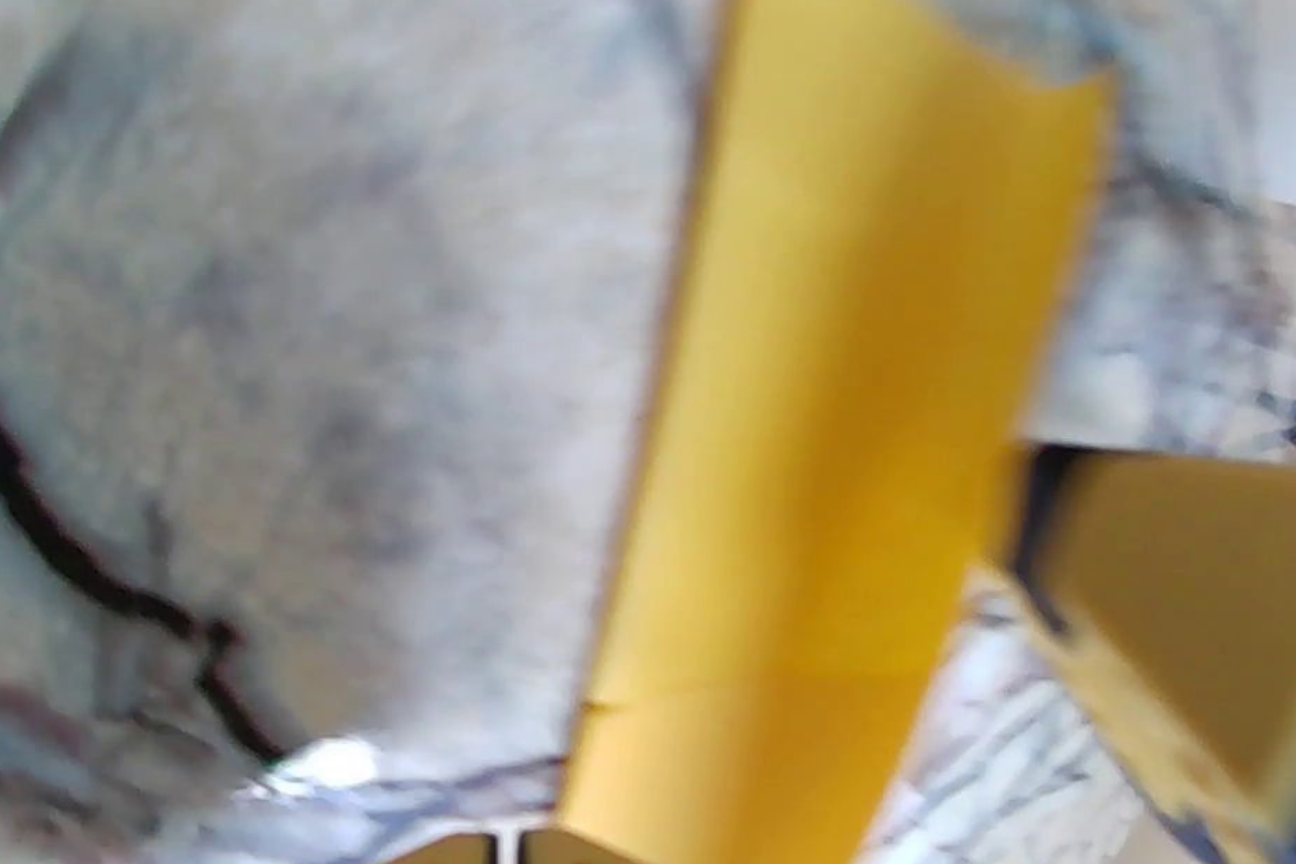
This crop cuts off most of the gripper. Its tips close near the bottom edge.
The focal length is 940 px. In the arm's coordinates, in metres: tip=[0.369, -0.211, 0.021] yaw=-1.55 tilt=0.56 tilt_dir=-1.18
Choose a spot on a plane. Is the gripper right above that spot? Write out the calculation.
Plane: pixel (846, 390)
Going straight down, the gripper lands at: (398, 765)
Offset right in the picture ≈ 0.069 m
Offset up in the picture ≈ 0.038 m
Picture right, in the arm's axes = (cos(yaw), sin(yaw)) = (cos(-1.55), sin(-1.55)) = (0.021, -1.000)
Picture up, in the arm's axes = (-sin(yaw), cos(yaw)) = (1.000, 0.021)
Move = offset right × picture right + offset up × picture up = 0.069 × (0.021, -1.000) + 0.038 × (1.000, 0.021) = (0.039, -0.068) m
New position = tip + move = (0.369, -0.211) + (0.039, -0.068) = (0.408, -0.279) m
Length of the move = √(0.039² + (-0.068)²) = 0.078 m
Lined up (within 0.02 m)? 0.078 ≥ 0.02, so no
